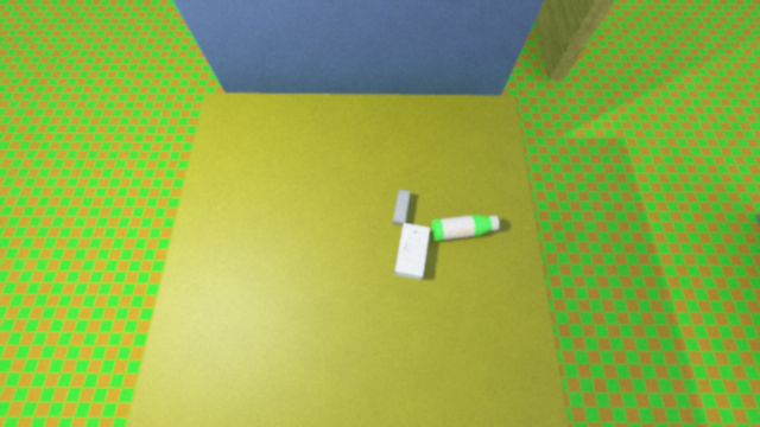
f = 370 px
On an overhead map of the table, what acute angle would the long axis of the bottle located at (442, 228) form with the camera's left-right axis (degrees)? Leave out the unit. 7
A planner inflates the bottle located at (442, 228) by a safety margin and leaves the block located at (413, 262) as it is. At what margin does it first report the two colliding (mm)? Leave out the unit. 11
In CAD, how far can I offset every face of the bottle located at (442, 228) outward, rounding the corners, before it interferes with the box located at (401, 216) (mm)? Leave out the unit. 56
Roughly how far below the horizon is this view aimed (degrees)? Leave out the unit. 68
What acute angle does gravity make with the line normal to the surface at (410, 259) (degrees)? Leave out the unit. 1
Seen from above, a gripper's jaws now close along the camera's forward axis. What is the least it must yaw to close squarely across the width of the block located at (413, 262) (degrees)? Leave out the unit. 79
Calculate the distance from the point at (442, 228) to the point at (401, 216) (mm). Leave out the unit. 88
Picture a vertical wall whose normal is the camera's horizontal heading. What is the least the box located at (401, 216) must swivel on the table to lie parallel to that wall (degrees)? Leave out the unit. 80
